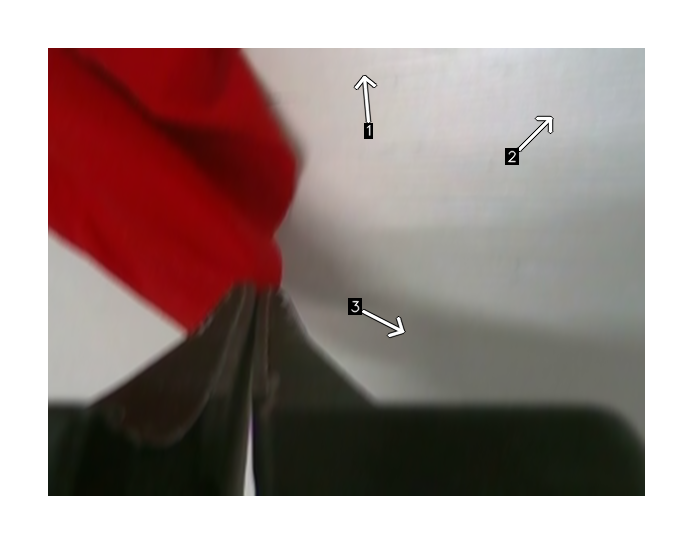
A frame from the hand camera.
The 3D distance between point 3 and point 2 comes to 75 mm.
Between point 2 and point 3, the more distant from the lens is point 3.
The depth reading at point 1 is 171 mm.
